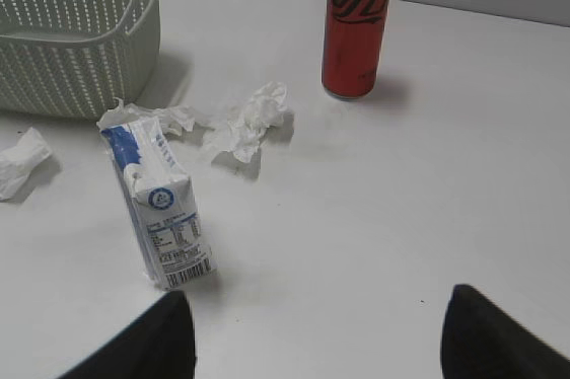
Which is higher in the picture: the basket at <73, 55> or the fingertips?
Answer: the basket at <73, 55>
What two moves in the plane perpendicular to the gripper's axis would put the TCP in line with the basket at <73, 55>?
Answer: 19.2 centimetres to the left, then 3.1 centimetres up
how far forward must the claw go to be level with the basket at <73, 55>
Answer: 32.6 centimetres
